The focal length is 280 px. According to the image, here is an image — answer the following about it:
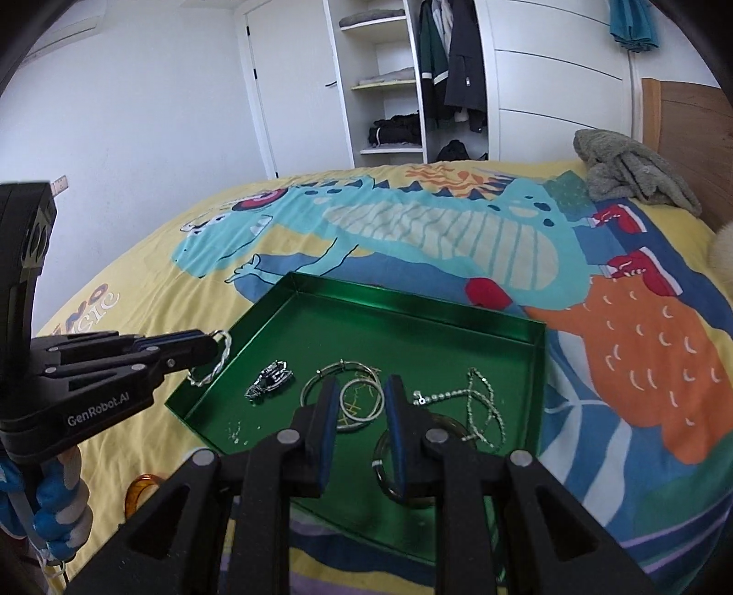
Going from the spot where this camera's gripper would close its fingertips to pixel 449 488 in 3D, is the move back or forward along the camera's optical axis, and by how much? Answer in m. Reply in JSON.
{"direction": "back", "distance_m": 0.075}

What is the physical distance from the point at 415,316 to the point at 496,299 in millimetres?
91

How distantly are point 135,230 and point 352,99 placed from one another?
151.6cm

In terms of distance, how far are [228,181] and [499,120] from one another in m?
1.957

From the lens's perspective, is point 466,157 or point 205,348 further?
point 466,157

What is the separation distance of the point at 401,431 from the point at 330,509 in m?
0.136

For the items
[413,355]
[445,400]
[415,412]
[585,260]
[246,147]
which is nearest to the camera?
[415,412]

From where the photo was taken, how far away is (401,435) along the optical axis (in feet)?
0.263

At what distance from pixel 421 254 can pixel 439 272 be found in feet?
0.164

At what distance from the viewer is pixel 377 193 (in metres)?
0.619

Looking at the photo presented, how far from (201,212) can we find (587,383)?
3.627ft

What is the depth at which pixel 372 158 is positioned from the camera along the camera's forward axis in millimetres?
1448

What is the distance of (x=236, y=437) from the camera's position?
0.698ft

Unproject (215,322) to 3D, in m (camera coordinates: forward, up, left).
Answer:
(0.337, -0.019, 0.196)

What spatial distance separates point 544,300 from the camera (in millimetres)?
274

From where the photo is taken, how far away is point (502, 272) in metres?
0.322

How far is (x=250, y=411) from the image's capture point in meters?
0.234

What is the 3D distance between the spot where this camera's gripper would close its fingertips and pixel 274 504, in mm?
83

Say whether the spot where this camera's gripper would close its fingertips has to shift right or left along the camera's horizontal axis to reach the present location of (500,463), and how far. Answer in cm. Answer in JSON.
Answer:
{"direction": "right", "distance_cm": 3.9}

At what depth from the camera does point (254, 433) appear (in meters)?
0.216

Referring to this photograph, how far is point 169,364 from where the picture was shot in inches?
4.81

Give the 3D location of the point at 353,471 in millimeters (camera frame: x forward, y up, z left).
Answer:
(184, -121, 7)

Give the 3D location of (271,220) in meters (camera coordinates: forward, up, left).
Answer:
(0.585, 0.195, 0.202)

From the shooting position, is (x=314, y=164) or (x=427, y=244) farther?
(x=314, y=164)

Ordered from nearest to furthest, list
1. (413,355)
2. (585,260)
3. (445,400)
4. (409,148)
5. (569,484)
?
(569,484) < (445,400) < (413,355) < (585,260) < (409,148)

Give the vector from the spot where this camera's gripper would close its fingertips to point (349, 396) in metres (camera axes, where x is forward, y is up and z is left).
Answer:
(0.106, -0.039, 0.013)
